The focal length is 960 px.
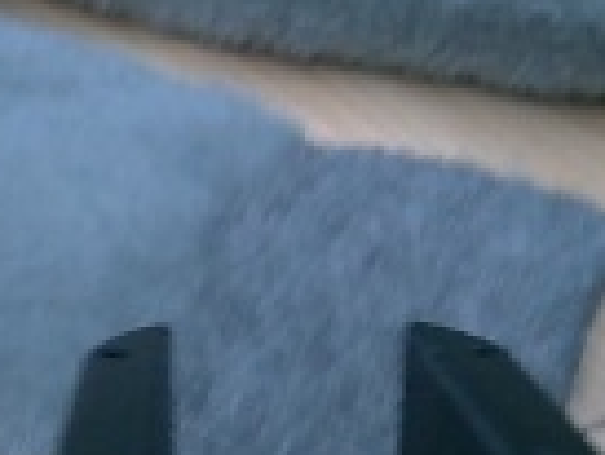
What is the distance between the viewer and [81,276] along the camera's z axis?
0.15 m

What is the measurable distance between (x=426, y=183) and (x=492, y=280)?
2.2cm

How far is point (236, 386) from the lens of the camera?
0.457ft

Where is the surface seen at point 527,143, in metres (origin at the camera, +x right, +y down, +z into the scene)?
(0.048, -0.018, 0.218)

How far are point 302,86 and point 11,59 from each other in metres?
0.07

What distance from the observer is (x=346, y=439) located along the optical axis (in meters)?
0.14

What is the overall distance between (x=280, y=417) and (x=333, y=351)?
0.055ft

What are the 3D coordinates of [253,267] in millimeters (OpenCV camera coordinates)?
(-8, 7, 154)

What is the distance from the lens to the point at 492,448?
79 millimetres

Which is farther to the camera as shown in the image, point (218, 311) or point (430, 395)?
point (218, 311)

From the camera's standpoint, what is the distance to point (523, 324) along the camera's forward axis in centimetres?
14.3

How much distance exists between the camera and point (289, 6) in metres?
0.22

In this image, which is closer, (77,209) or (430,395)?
(430,395)

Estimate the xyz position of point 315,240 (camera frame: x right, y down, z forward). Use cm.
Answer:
(0.2, 0.2, 15.7)

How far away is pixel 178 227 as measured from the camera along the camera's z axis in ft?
0.52

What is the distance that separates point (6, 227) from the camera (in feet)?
0.51

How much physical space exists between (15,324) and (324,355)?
50mm

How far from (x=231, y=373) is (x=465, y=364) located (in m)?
0.05

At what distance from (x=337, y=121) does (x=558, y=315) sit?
0.281 feet

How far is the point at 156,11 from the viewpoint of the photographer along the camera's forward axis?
0.23m
